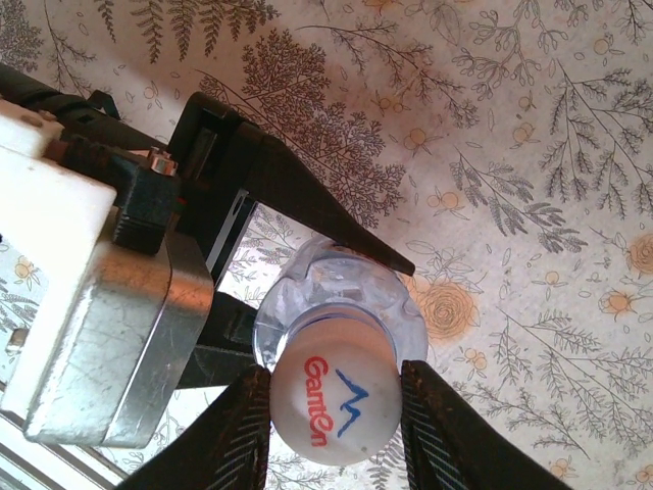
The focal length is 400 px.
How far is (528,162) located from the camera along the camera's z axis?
0.848ft

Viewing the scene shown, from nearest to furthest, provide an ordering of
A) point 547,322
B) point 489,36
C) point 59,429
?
point 59,429
point 489,36
point 547,322

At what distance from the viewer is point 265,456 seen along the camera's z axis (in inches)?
3.47

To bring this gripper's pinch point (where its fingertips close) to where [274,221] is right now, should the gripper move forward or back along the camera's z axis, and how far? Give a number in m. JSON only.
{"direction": "forward", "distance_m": 0.179}

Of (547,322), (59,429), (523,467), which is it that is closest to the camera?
(523,467)

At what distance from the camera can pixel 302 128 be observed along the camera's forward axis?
264 millimetres

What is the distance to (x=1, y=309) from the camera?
299 mm

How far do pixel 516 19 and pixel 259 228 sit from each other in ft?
0.693

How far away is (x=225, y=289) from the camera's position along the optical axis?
285 mm

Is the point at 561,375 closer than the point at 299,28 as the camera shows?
No

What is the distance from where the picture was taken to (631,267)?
0.871 ft

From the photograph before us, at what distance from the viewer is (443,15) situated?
0.247 meters

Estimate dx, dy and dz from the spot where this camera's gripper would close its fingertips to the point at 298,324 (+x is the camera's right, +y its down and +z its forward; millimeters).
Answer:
(-10, -12, 12)

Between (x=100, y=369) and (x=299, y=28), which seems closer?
(x=100, y=369)

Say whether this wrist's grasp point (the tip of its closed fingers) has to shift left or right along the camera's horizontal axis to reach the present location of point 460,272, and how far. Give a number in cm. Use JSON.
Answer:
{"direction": "right", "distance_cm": 8.9}

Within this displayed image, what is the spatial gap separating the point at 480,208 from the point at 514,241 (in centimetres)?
3.3

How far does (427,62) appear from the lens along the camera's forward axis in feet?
0.827

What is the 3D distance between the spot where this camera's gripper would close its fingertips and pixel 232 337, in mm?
77

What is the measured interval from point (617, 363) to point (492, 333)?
91mm

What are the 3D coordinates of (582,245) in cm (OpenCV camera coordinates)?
(17.1, -0.2, 26.5)

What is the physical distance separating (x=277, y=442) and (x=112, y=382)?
0.813 feet

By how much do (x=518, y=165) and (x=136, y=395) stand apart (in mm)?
255

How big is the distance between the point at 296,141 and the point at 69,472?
0.317 meters

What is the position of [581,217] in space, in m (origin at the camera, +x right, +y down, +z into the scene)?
(0.168, -0.021, 0.262)

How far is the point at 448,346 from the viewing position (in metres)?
0.282

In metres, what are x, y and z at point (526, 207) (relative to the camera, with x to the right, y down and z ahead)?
(0.132, -0.027, 0.263)

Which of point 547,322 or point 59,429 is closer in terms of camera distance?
point 59,429
